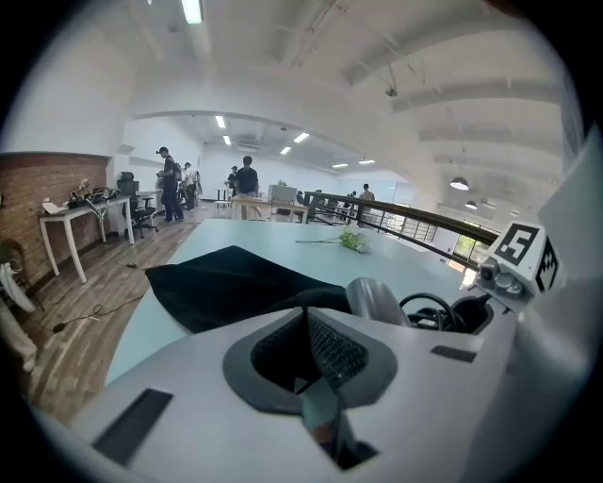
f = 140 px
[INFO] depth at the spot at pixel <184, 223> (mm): 2728
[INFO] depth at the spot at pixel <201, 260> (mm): 291
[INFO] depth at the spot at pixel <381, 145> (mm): 2829
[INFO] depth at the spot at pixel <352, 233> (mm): 547
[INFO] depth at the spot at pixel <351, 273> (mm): 382
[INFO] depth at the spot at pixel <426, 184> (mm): 3991
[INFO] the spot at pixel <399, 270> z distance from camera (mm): 444
